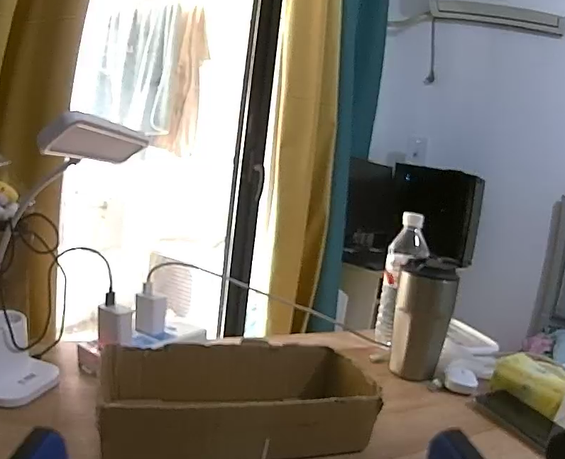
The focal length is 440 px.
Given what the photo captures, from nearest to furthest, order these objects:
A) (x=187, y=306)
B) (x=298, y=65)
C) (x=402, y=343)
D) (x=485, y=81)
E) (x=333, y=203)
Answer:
(x=402, y=343)
(x=298, y=65)
(x=333, y=203)
(x=187, y=306)
(x=485, y=81)

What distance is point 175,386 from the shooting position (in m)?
0.434

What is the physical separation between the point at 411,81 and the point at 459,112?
326 mm

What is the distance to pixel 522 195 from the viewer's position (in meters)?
2.059

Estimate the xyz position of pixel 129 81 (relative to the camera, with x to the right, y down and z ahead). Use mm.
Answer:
(-643, -669, 1753)

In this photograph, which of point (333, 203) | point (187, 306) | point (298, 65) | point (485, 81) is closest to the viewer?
point (298, 65)

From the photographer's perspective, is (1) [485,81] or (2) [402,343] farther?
(1) [485,81]

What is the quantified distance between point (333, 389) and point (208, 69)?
166.7 cm

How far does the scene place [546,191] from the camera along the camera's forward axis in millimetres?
1995

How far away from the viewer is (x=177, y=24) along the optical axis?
1.731 metres

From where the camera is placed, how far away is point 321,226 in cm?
132.1

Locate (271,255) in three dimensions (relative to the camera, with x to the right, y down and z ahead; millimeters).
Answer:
(-31, 71, 1227)

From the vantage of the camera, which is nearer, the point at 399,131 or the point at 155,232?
the point at 155,232

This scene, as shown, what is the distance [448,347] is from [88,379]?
50.5cm

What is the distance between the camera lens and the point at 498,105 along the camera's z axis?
211.1 centimetres

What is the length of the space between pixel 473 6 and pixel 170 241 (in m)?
2.090

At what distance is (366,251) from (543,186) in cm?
111.6

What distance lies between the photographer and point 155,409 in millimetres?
305

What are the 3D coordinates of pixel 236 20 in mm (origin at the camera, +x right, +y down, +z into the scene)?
(-191, -987, 1861)

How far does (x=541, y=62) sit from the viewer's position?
6.498ft

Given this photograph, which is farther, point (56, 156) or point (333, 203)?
point (333, 203)

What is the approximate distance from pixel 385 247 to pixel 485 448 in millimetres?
1683

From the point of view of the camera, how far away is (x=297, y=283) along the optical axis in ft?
4.101
